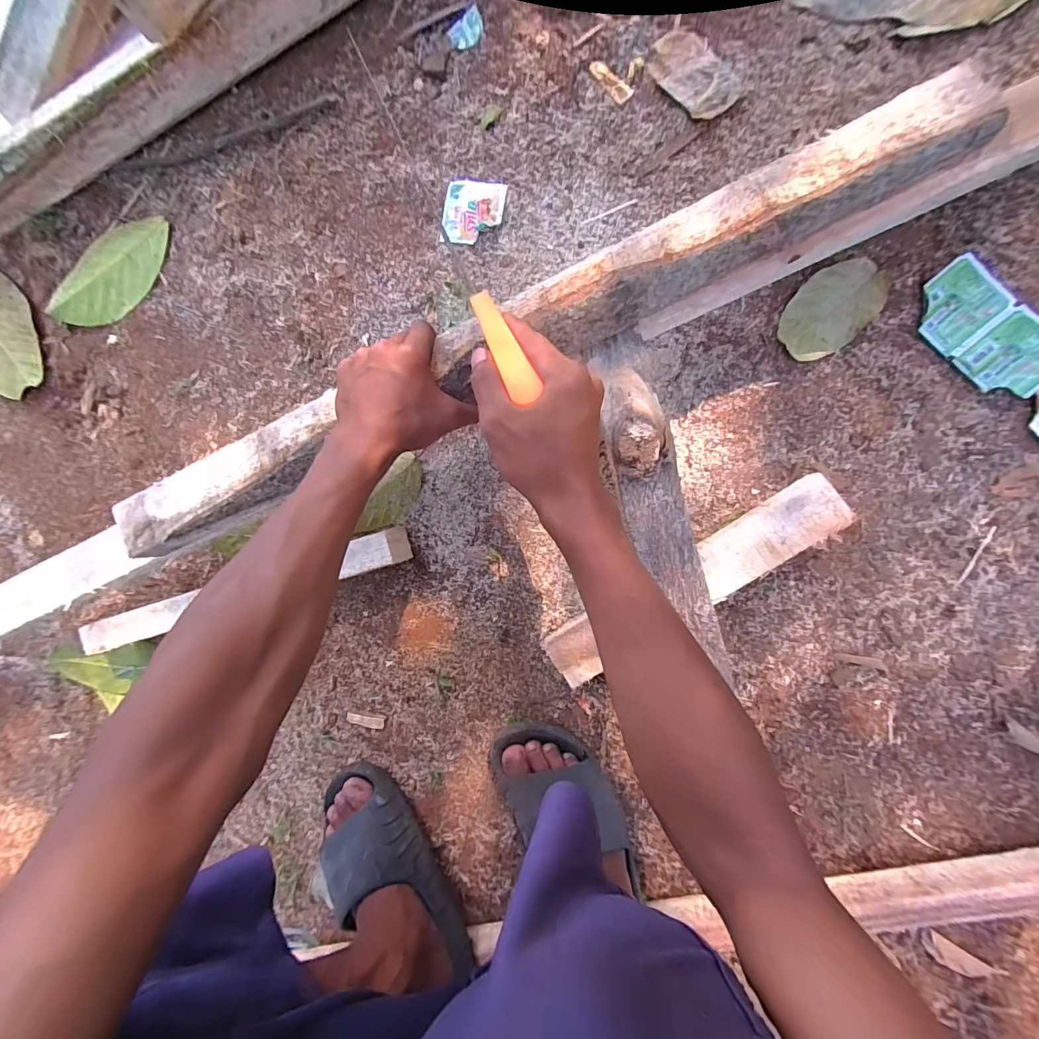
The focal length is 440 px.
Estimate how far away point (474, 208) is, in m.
0.51
